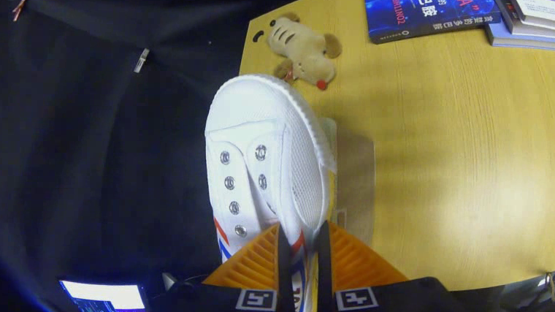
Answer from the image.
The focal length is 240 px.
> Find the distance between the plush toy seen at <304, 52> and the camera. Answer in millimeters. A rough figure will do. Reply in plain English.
The depth of the plush toy seen at <304, 52> is 470 mm.
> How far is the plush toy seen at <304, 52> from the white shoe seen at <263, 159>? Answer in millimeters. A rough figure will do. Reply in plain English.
Between the plush toy seen at <304, 52> and the white shoe seen at <263, 159>, the distance is 425 mm.
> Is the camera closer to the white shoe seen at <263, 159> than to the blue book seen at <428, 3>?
yes
